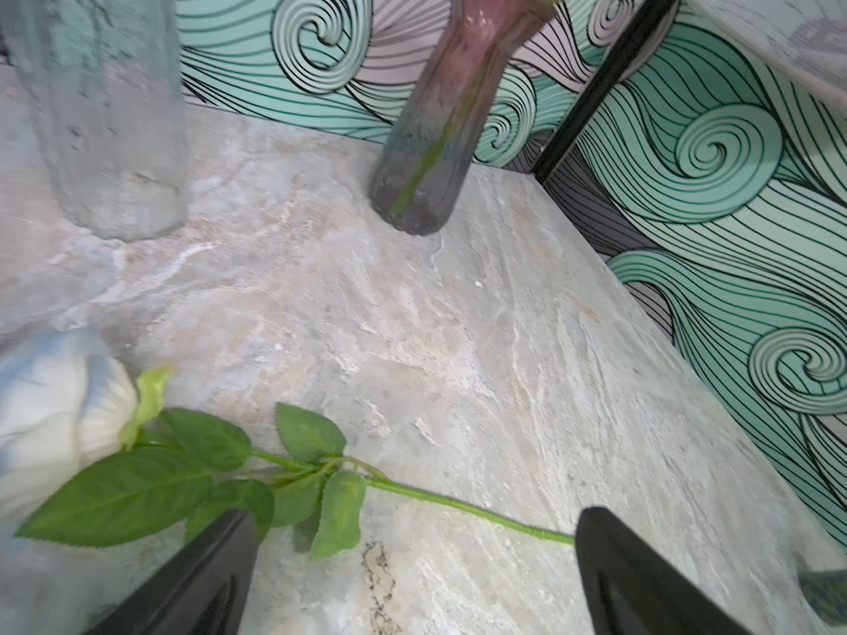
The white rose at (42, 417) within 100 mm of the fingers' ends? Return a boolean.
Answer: False
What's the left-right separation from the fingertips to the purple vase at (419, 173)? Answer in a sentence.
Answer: The lateral move that lines the hand up with the purple vase at (419, 173) is 5 mm to the right.
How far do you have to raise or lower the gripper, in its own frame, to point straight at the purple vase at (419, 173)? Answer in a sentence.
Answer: To bring the jaws onto the purple vase at (419, 173) vertically in the wrist view, the gripper should travel 51 mm up.
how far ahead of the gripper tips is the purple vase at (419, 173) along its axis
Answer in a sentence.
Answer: The approach-axis offset between the TCP and the purple vase at (419, 173) is 335 mm.
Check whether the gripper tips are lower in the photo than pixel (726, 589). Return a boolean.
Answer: False.
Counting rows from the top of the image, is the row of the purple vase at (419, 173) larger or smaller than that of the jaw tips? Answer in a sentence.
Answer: The row number is smaller for the purple vase at (419, 173).
